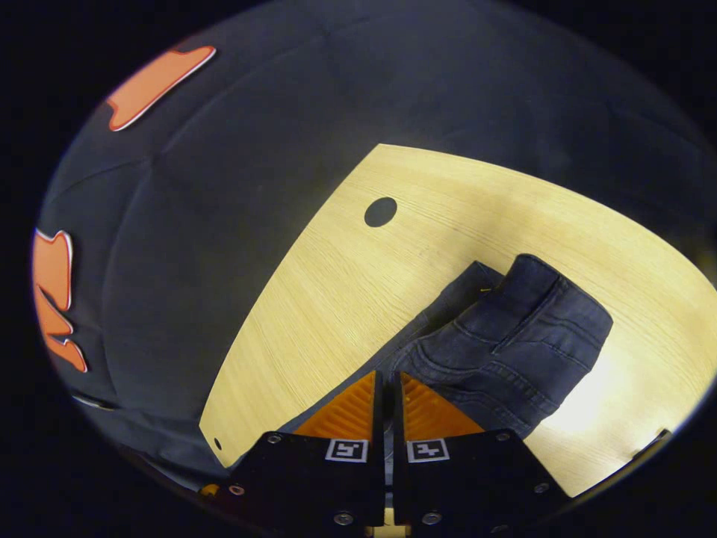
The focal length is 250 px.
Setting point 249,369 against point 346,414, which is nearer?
point 346,414

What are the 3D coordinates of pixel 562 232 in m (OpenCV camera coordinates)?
(0.200, -0.044, 0.170)

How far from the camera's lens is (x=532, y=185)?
207 millimetres

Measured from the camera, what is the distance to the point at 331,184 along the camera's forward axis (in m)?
0.42

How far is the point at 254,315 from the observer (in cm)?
44.9

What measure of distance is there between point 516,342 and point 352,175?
0.42 meters

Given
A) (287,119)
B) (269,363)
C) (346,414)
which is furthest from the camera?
(269,363)

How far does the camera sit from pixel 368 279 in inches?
12.13

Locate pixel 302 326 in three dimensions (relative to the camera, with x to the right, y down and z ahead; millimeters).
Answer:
(-87, 98, 350)

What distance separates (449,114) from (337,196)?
0.31 m

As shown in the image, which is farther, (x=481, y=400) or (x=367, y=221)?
(x=367, y=221)

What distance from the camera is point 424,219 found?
0.948 ft

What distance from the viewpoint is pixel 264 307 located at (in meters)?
0.44

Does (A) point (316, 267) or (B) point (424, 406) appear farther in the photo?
(A) point (316, 267)

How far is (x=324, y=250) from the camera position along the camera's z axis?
0.39m

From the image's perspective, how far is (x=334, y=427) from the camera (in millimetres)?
75

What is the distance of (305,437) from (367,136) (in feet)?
1.59

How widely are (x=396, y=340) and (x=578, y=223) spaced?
0.24 meters

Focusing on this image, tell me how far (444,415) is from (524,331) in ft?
0.37

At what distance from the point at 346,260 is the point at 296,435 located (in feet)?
0.97

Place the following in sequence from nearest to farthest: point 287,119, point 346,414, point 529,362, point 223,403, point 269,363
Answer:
point 346,414, point 529,362, point 287,119, point 269,363, point 223,403

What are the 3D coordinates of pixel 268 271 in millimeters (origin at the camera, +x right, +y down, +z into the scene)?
(-176, 5, 443)

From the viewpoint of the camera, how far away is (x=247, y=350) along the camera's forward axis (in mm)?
424
